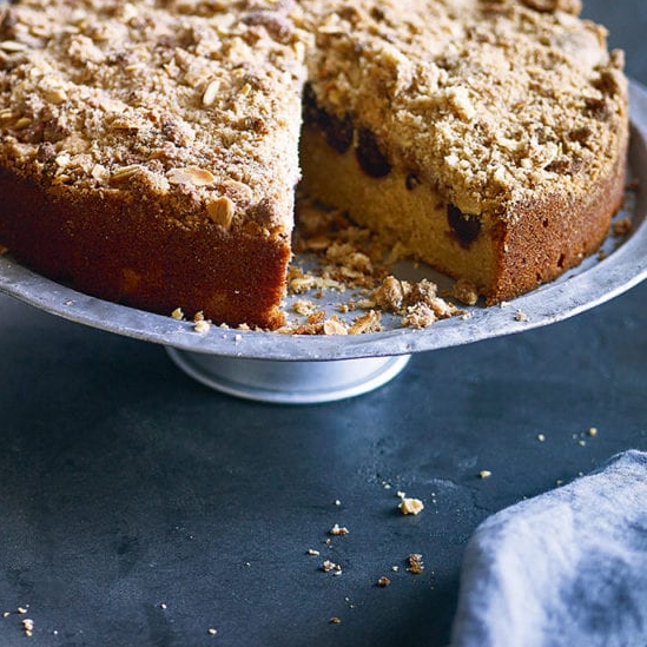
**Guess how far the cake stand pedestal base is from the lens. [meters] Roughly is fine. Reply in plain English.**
0.69 metres.

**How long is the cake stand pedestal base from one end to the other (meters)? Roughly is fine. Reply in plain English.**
Roughly 0.08 metres at its longest.

